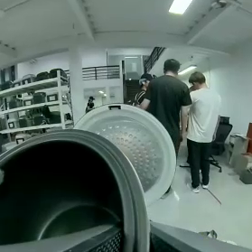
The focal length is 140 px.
Quick check: how far is the white perforated disc at (141, 143) from the spot at (192, 108)? A rough figure will do. -> ~1.6 m
Tell me the distance between the camera and the white perforated disc at (141, 143). A rough figure will do. -> ~0.3 m
The spot at (62, 224) closer than 0.1 m to the lens? -> No
